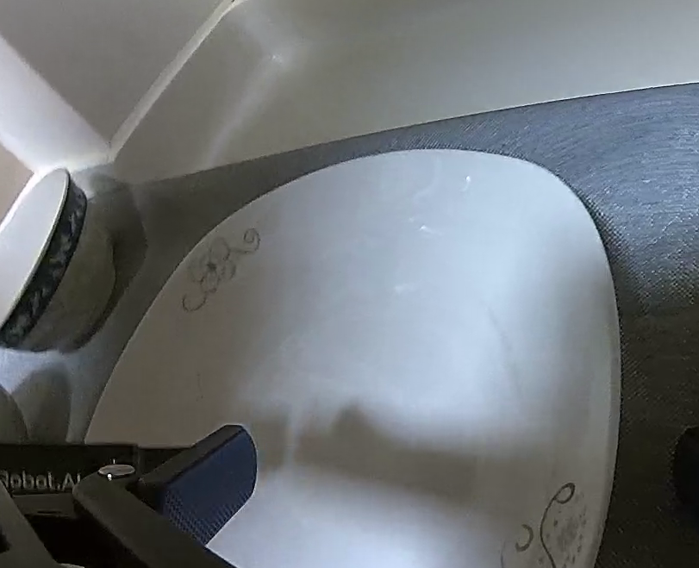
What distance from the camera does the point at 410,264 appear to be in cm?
18.5

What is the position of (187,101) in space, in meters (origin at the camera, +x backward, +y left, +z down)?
(-0.398, 0.109, -0.117)

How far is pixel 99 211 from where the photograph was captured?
37.4 cm

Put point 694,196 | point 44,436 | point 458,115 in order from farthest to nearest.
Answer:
point 44,436, point 458,115, point 694,196

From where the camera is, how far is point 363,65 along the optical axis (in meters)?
0.349

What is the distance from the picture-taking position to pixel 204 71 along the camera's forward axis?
0.406 meters

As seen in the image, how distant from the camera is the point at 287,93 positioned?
0.387m

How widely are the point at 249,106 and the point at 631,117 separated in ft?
0.909

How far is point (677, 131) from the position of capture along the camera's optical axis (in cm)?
18.4

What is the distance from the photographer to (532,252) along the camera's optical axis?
0.528 ft

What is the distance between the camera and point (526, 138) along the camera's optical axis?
0.721ft

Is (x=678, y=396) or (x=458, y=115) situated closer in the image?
(x=678, y=396)

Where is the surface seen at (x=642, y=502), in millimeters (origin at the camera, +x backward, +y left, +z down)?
(-126, -64, 49)

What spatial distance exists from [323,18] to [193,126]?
0.108 meters

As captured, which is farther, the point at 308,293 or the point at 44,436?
the point at 44,436

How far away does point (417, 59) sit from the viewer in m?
0.317

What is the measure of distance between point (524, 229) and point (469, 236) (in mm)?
17

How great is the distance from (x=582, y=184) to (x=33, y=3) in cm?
32.4

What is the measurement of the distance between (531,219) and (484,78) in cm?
13.2

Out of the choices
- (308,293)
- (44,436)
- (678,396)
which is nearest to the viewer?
(678,396)

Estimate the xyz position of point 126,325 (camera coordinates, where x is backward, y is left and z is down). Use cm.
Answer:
(-33.8, 12.3, 2.2)

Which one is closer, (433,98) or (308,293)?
(308,293)

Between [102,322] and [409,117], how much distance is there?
0.211m
